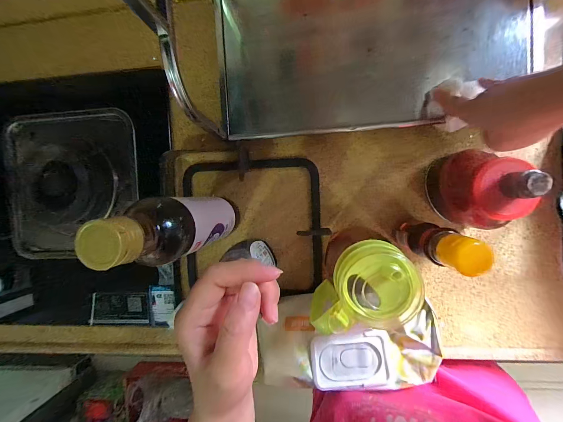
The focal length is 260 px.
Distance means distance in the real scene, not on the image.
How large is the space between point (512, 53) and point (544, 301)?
332mm

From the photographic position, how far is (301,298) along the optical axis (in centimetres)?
36.7

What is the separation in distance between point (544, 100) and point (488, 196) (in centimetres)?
10.3

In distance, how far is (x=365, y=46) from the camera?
0.59 m

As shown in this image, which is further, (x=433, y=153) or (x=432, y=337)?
(x=433, y=153)

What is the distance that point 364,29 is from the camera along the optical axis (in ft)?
1.80

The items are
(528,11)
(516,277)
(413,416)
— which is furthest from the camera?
(516,277)

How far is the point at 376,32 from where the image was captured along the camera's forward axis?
55.5 centimetres

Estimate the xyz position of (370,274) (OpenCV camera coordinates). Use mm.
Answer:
(86, 62, 251)

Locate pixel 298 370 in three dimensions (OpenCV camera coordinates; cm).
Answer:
(2.2, 20.0, 32.5)

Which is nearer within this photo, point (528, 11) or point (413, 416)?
point (413, 416)

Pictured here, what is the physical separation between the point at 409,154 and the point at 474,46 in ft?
0.47

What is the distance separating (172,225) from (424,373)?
1.110ft

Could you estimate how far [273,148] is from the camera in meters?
0.39

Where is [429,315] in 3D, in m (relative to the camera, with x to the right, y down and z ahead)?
(0.186, 0.132, 0.328)

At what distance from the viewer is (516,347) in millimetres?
368

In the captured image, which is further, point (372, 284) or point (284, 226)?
point (284, 226)

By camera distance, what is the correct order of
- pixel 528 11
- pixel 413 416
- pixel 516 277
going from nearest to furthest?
1. pixel 413 416
2. pixel 528 11
3. pixel 516 277

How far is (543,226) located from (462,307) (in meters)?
0.15

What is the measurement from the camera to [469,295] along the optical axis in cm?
37.2

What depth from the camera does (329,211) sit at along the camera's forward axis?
1.266 feet

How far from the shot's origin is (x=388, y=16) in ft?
1.71

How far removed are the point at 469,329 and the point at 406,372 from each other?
0.13 metres
